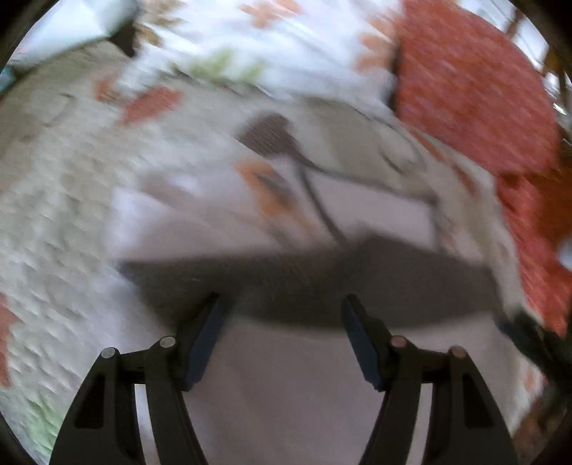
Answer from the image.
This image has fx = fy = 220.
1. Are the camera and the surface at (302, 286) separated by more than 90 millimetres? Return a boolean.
True
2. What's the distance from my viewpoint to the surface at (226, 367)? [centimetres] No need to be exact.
12 centimetres.
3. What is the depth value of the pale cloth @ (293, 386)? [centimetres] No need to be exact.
12 centimetres.
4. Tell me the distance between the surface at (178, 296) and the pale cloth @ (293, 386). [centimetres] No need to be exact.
10 centimetres.
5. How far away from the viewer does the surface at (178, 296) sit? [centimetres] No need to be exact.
13 centimetres.
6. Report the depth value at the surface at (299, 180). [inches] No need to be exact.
8 inches.
